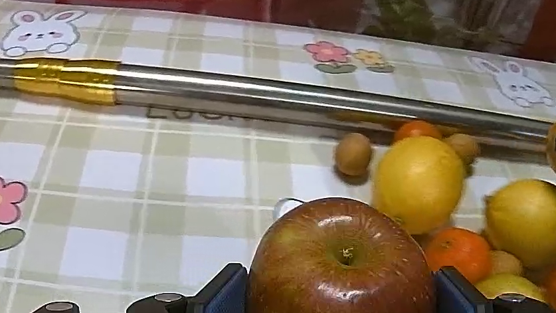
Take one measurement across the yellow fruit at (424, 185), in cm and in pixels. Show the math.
True size ≈ 5.2 cm
Endpoints: (384, 154), (454, 208)
Size in the image = √((454 − 384)² + (208 − 154)²) = 88 px
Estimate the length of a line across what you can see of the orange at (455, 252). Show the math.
True size ≈ 3.8 cm
Endpoints: (427, 243), (491, 264)
Size in the image = √((491 − 427)² + (264 − 243)²) = 67 px
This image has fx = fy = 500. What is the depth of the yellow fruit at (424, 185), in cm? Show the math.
Distance from the camera = focal length × true size / size in the image = 500 × 5.2 / 88 = 29.5 cm
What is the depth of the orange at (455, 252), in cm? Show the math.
Distance from the camera = focal length × true size / size in the image = 500 × 3.8 / 67 = 28.4 cm
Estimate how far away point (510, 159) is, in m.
0.388
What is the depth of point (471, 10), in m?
0.720
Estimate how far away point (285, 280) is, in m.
0.128
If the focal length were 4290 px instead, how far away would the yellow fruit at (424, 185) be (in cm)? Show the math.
Distance from the camera = focal length × true size / size in the image = 4290 × 5.2 / 88 = 253.5 cm
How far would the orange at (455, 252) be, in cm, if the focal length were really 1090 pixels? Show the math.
Distance from the camera = focal length × true size / size in the image = 1090 × 3.8 / 67 = 61.8 cm
